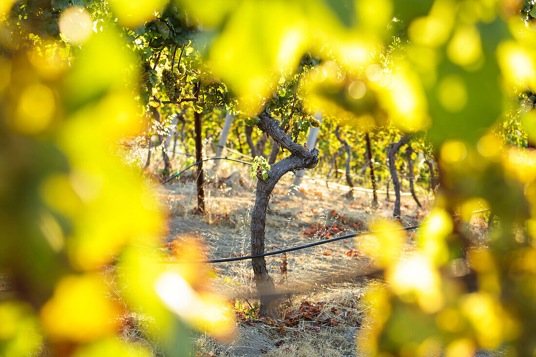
How far is the gnarled vine trunk at pixel x=262, y=204 from me, looking through this camera?
A) 2495 mm
B) 3981 mm
Answer: A
Please compare the vineyard post at pixel x=199, y=165 and the point at x=83, y=126 and say which is nearer to the camera.
A) the vineyard post at pixel x=199, y=165
B) the point at x=83, y=126
Answer: B
Camera distance of the point at x=484, y=33?
A) 1737 mm
B) 478 mm
C) 1130 mm
D) 735 mm
Answer: D
